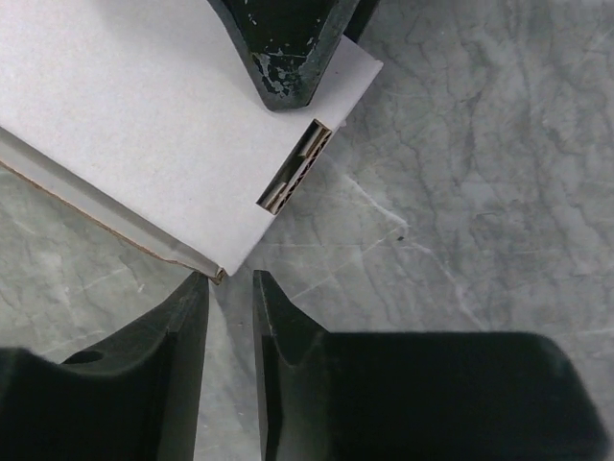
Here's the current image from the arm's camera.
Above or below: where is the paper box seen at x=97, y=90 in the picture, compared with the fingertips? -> above
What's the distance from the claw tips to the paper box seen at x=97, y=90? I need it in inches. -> 3.0
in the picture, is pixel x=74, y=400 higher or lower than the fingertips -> lower
